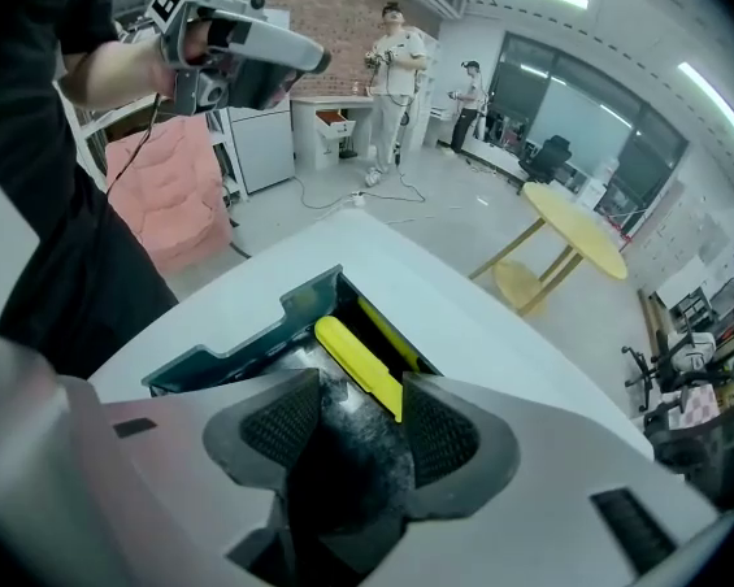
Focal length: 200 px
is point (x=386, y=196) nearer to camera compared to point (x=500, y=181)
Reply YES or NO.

YES.

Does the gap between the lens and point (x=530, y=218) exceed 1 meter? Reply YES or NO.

YES.

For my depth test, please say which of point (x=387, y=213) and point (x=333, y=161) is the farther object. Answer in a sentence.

Between point (x=387, y=213) and point (x=333, y=161), the one lying at greater depth is point (x=333, y=161).

